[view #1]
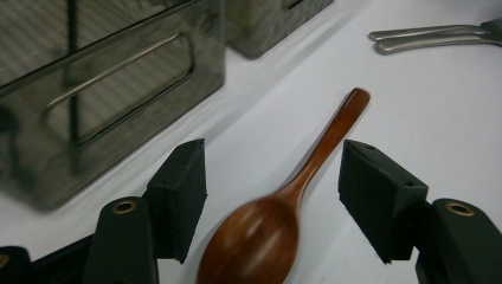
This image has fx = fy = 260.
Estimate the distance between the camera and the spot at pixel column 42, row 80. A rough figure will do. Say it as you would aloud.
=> four inches
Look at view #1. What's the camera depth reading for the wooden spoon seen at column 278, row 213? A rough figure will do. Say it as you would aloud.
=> six inches
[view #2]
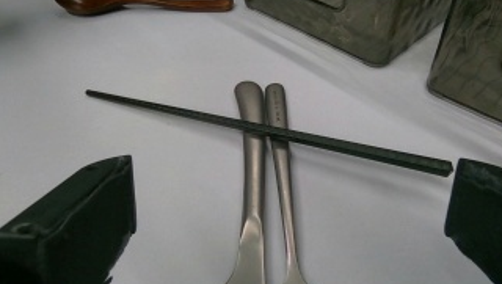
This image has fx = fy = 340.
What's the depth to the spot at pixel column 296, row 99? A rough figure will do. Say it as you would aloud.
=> nine inches
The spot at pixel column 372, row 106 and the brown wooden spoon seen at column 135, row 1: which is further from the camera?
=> the brown wooden spoon seen at column 135, row 1
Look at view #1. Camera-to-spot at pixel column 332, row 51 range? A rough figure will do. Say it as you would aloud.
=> nine inches
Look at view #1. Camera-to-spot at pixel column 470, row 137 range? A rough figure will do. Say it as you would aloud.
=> eight inches
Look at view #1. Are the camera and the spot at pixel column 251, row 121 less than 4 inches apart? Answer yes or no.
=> no
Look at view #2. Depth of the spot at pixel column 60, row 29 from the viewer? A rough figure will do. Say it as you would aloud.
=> thirteen inches
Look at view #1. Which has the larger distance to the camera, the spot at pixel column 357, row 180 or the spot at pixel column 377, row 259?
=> the spot at pixel column 377, row 259
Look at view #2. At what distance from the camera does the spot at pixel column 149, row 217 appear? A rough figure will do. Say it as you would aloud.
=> seven inches
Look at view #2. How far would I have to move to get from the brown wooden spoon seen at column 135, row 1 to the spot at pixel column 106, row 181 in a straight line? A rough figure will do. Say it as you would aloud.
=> twelve inches
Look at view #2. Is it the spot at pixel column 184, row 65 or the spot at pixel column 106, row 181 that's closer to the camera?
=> the spot at pixel column 106, row 181
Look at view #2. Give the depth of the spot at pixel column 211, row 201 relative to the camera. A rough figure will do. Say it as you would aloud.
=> seven inches
